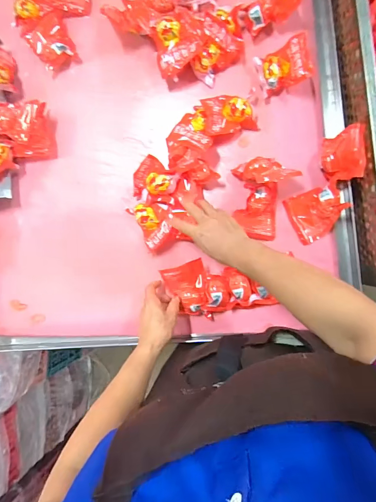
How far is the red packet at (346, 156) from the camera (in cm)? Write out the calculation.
Opposite edges: (349, 125), (348, 181)
Real span ≈ 10.2 cm
Span in the image = √((349 - 348)² + (181 - 125)²) = 56 px
Focal length ≈ 330 px
Distance from the camera = focal length · real span / span in the image = 330 · 10.2 / 56 = 60.1 cm
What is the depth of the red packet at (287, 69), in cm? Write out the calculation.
Opposite edges: (258, 79), (310, 51)
Real span ≈ 11.4 cm
Span in the image = √((310 - 258)² + (79 - 51)²) = 59 px
Distance from the camera = focal length · real span / span in the image = 330 · 11.4 / 59 = 63.8 cm
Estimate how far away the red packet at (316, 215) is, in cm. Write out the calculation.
Opposite edges: (295, 231), (349, 203)
Real span ≈ 11.8 cm
Span in the image = √((349 - 295)² + (231 - 203)²) = 61 px
Distance from the camera = focal length · real span / span in the image = 330 · 11.8 / 61 = 63.8 cm
